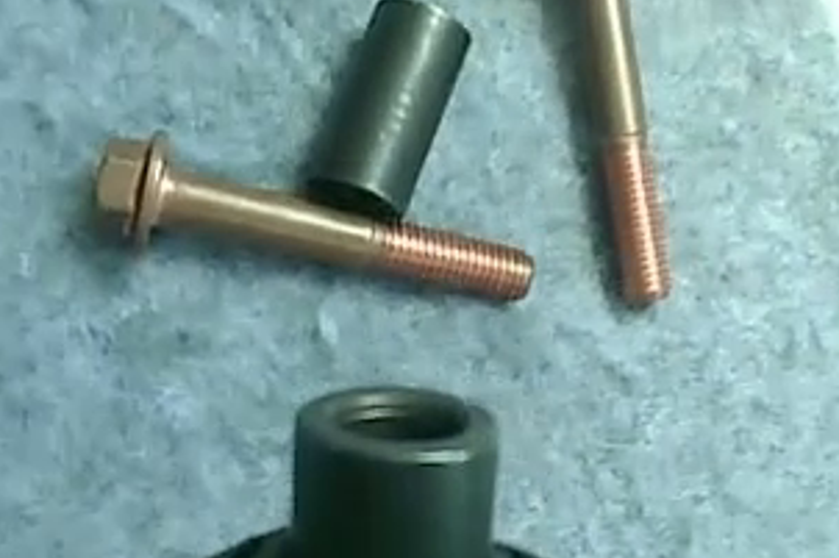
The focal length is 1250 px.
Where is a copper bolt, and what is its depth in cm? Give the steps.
Pixel: (151, 192)
Edge pixels: (98, 180), (505, 245)
Apparent span = √((505 - 98)² + (245 - 180)²) = 412 px
True span ≈ 7.0 cm
Distance from the camera = focal length × true span / apparent span = 1250 × 7.0 / 412 = 21.2 cm
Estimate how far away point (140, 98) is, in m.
0.216
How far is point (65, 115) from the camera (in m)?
0.213
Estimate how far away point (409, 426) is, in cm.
12.7
